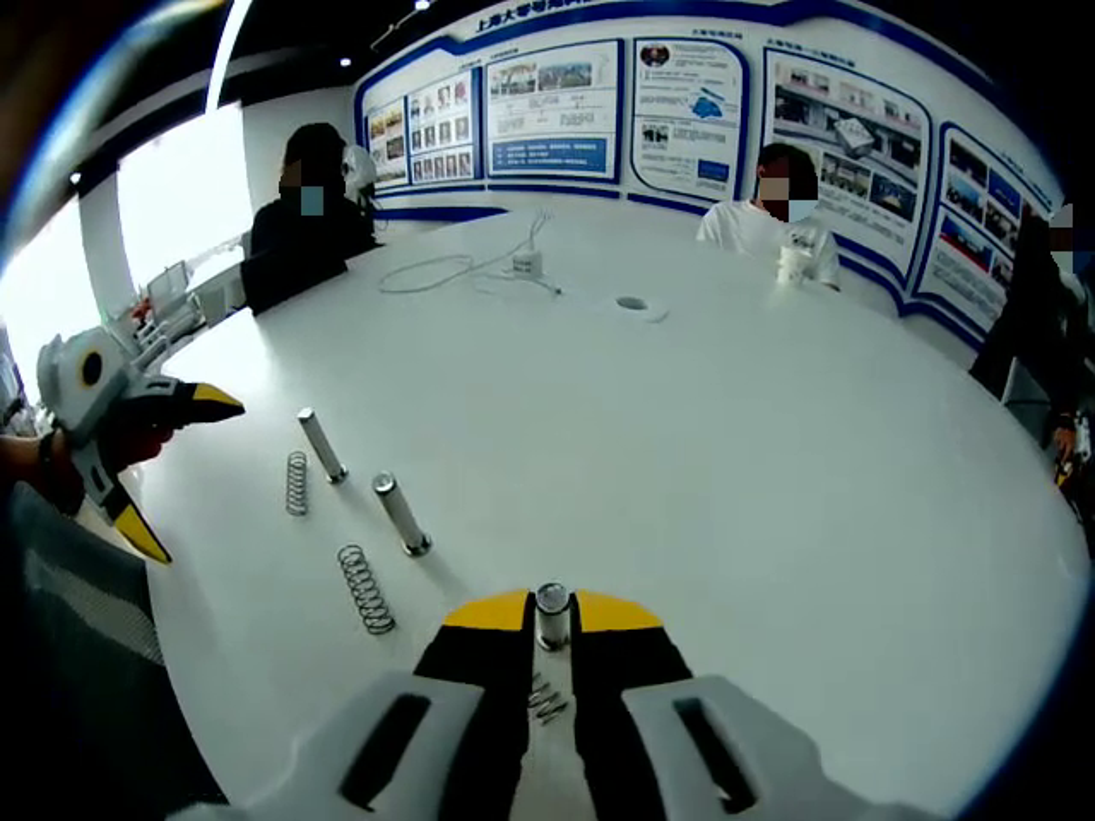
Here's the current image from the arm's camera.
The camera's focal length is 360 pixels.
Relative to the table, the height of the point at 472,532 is 0 millimetres.
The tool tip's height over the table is 47 millimetres.
